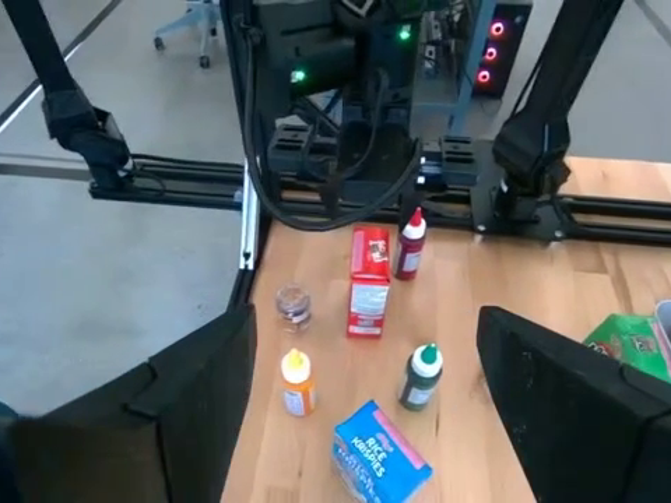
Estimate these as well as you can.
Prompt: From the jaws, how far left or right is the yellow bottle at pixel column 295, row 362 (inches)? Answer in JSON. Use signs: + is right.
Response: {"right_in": -1.7}

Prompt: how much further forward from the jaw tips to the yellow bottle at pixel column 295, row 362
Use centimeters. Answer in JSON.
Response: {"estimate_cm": 26.4}

